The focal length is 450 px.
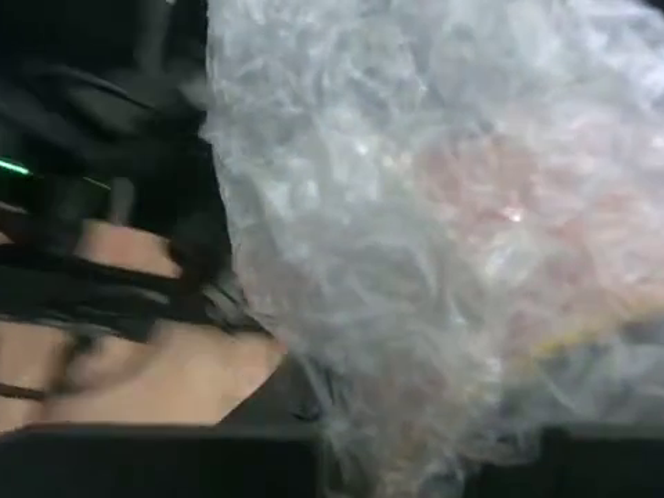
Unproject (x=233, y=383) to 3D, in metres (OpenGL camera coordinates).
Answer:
(-0.141, -0.192, -0.631)

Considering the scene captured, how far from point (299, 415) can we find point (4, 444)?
0.111 ft

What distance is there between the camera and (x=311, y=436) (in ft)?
0.112

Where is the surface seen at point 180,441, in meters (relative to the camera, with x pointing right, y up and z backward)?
(-0.012, -0.015, -0.033)

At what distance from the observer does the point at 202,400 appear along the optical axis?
0.591 meters

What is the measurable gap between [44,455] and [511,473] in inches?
1.64

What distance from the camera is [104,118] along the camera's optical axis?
0.351 m

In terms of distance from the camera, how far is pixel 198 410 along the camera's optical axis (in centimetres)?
57.9

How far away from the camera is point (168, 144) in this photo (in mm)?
388

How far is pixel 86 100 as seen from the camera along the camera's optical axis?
346 millimetres

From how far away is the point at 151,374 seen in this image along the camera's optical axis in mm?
587

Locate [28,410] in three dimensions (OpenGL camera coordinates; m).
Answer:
(-0.344, -0.183, -0.486)

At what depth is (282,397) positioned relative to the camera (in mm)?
64

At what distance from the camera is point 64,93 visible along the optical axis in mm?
338
